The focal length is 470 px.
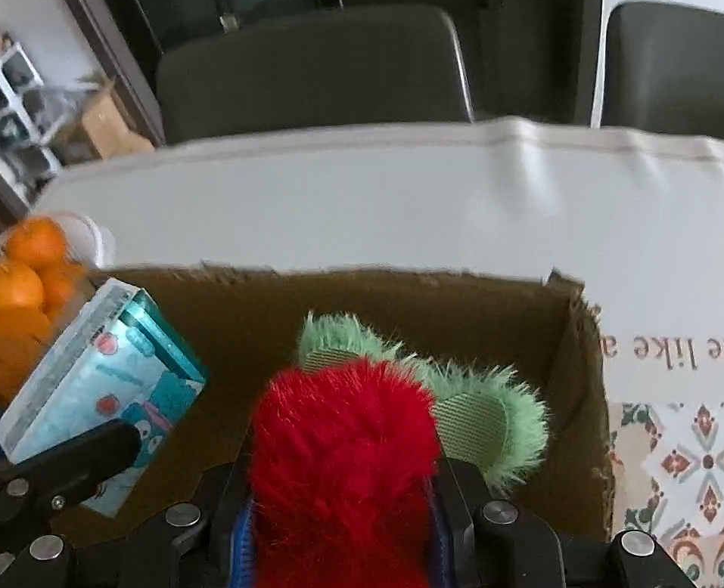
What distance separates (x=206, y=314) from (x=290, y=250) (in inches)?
7.73

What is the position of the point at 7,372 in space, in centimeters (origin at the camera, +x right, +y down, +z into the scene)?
(-24.0, 5.2, 24.7)

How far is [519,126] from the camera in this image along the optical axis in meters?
0.43

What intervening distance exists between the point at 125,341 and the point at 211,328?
0.08 m

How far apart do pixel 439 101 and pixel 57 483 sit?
1.519 ft

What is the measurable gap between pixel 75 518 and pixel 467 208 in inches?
14.42

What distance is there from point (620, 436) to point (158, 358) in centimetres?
26.8

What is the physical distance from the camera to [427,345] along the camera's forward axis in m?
0.20

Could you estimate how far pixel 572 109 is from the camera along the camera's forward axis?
1.24 m

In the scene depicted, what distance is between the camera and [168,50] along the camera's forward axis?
136.3 centimetres

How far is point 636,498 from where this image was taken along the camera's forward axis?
0.23 meters

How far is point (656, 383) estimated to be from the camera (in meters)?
0.27

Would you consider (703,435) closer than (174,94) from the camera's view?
Yes

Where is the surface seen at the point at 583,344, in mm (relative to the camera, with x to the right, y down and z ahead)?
(77, 17, 149)

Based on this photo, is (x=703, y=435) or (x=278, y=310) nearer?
(x=278, y=310)

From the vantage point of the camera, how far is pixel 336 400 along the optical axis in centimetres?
9.8

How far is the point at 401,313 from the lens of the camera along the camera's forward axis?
18.4 cm

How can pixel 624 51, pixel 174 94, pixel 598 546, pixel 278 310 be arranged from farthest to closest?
pixel 174 94 > pixel 624 51 > pixel 278 310 > pixel 598 546

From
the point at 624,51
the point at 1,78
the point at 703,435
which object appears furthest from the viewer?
the point at 1,78

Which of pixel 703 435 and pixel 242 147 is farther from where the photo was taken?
pixel 242 147

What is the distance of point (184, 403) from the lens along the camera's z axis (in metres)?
0.16

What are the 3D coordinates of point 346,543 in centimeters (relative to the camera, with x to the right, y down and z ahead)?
(-0.3, 4.9, 8.3)

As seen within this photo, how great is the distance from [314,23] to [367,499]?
0.48 meters
